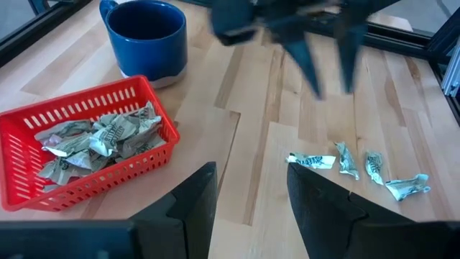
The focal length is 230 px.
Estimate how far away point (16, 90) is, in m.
0.32
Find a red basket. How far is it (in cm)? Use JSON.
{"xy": [118, 97], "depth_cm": 28.8}
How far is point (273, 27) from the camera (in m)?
0.19
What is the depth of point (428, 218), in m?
0.28
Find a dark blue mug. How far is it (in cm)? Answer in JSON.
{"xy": [146, 24], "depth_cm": 35.8}
